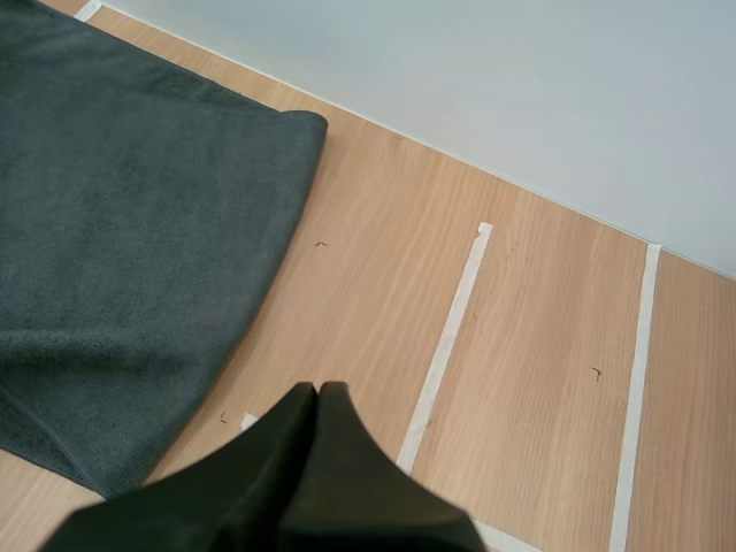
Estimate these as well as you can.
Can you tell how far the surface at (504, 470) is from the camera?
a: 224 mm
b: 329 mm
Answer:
b
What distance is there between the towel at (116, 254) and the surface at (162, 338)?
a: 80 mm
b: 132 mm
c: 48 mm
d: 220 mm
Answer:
a
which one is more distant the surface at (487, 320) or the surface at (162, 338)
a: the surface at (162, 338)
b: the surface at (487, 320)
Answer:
b
